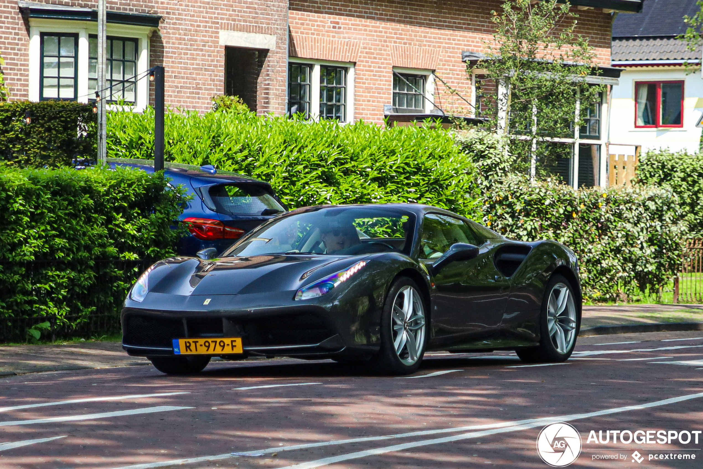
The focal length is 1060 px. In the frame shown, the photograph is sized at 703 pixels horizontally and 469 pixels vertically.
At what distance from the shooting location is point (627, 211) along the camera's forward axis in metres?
19.5

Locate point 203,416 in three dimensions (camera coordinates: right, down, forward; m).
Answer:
(-0.84, 1.03, 6.01)

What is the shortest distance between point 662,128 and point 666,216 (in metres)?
25.5

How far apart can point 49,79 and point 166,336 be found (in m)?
14.0

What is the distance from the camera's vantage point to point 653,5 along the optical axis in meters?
45.6

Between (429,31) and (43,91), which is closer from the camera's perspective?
(43,91)

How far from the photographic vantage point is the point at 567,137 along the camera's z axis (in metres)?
27.8

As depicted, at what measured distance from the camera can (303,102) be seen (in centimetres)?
2394

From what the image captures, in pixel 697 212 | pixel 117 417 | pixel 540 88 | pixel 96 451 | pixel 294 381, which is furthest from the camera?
pixel 697 212

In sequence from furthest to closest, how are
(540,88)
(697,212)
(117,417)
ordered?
(697,212) → (540,88) → (117,417)

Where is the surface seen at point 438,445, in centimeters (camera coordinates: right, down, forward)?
(43, 105, 531)

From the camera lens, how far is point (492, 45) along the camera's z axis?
26594 millimetres

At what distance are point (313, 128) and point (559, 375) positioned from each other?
25.4ft

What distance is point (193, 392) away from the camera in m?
7.16

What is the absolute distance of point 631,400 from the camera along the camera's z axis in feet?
23.2

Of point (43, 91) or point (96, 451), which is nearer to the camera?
point (96, 451)

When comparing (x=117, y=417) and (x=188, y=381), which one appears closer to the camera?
(x=117, y=417)

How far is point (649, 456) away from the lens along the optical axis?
5.16 metres

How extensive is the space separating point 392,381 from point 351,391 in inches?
27.4

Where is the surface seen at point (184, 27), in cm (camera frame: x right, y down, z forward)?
(-348, -431, 2216)

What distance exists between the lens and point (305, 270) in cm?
801

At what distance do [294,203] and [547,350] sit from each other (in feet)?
19.3

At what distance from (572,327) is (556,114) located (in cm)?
1293
